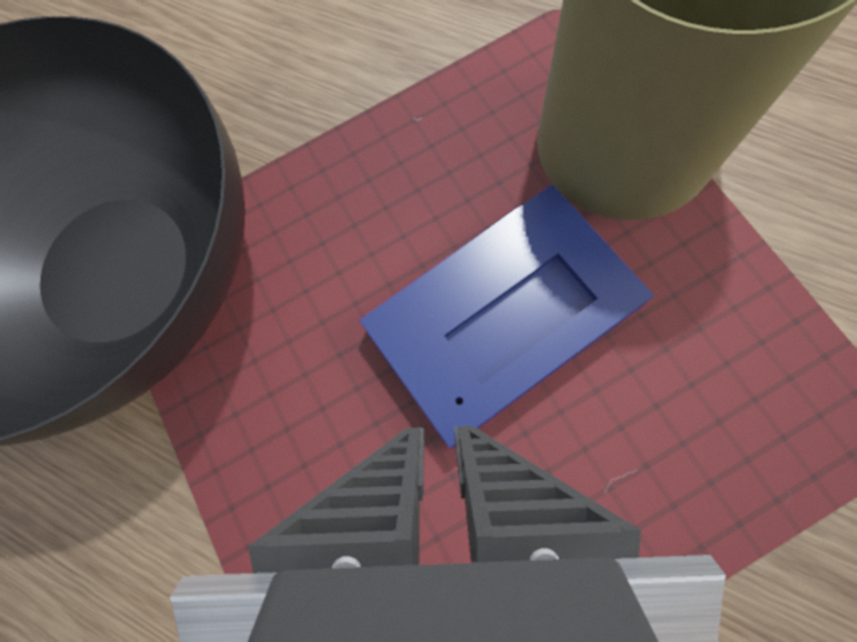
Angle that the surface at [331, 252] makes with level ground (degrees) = 0
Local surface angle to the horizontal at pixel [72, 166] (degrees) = 33
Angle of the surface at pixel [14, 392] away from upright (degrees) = 52
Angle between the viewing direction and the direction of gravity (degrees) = 16
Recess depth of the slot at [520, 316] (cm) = 0.7
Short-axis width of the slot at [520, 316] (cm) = 3.4
